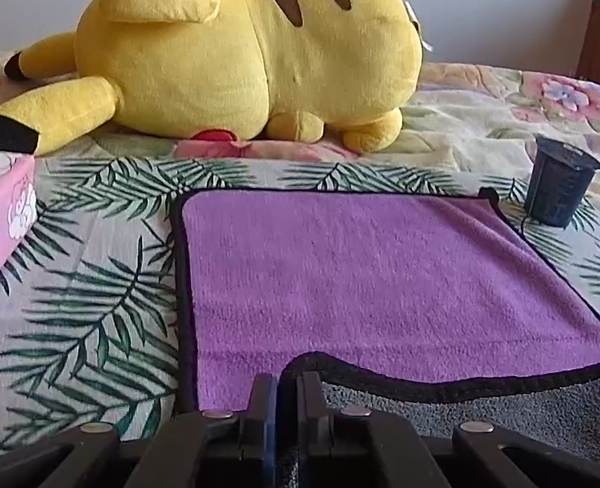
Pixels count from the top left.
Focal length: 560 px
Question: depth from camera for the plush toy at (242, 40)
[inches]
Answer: Approximately 19.9 inches.

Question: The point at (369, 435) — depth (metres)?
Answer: I'd estimate 0.094 metres.

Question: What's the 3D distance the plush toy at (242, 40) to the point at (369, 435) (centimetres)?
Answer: 47.4 centimetres or so.

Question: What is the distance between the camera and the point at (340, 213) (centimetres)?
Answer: Maybe 40.0 centimetres.

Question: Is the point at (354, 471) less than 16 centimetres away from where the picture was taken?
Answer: Yes.

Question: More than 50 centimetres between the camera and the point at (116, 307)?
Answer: No.

